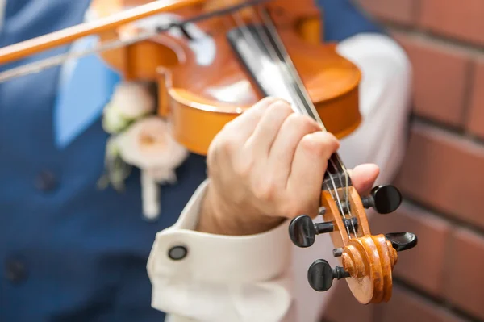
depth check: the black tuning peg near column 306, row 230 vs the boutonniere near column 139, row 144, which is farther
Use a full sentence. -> Comparing the boutonniere near column 139, row 144 and the black tuning peg near column 306, row 230, the more distant object is the boutonniere.
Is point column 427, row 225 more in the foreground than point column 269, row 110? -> Nope.
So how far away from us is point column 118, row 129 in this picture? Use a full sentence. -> Judging by eye, point column 118, row 129 is 0.971m from the camera.
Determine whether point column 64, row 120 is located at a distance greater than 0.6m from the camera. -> Yep.
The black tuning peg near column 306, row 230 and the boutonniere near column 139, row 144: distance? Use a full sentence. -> The estimated distance from the boutonniere near column 139, row 144 to the black tuning peg near column 306, row 230 is 0.314m.
